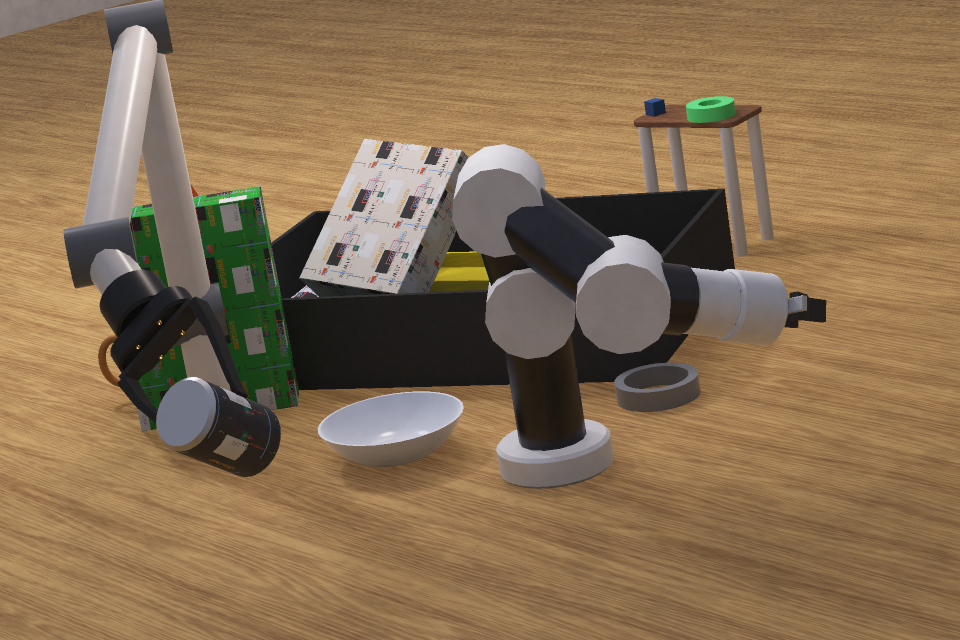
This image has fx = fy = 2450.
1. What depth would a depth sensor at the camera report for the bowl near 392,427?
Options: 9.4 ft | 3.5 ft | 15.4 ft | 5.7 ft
9.4 ft
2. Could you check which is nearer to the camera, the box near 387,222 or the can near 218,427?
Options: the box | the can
the can
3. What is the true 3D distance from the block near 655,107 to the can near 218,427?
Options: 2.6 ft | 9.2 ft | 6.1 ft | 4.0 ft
4.0 ft
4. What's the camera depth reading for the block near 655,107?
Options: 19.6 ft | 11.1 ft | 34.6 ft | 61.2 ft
11.1 ft
